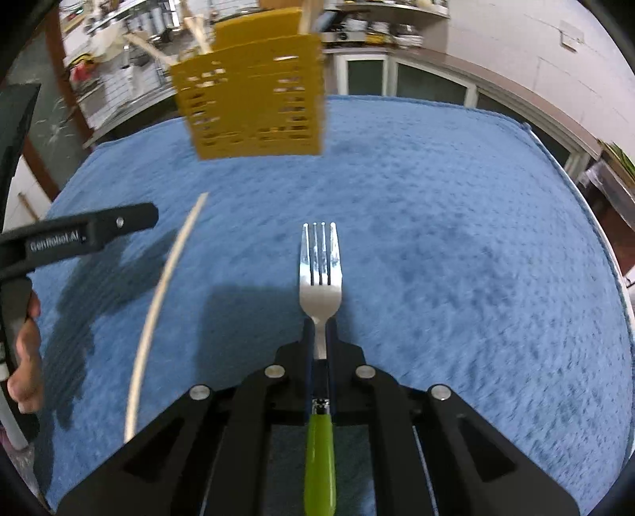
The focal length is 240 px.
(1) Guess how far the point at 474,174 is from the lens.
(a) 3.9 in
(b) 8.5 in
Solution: (b)
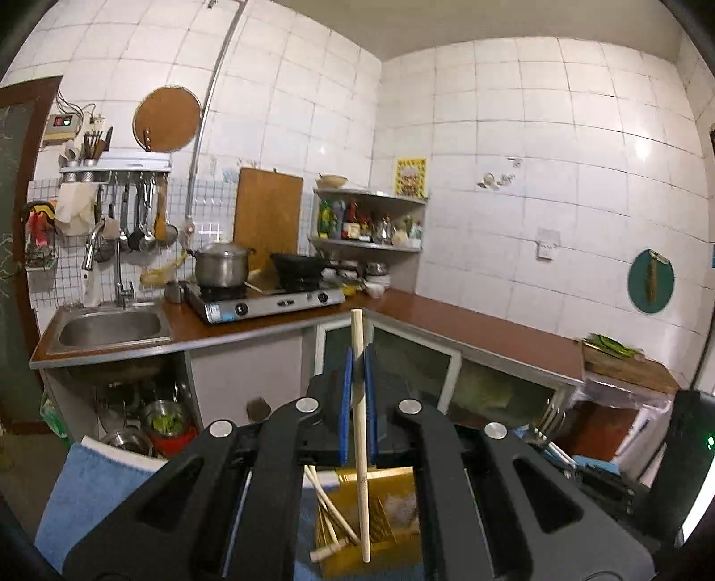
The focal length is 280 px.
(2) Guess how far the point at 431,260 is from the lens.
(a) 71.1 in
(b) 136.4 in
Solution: (a)
